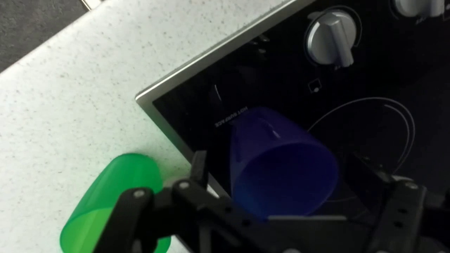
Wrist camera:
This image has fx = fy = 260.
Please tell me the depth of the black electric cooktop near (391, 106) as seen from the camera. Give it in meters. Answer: 0.262m
